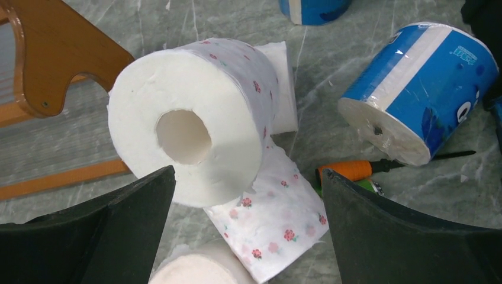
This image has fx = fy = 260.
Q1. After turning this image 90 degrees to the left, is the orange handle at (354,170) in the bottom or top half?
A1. top

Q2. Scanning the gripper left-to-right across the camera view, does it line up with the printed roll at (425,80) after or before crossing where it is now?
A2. after

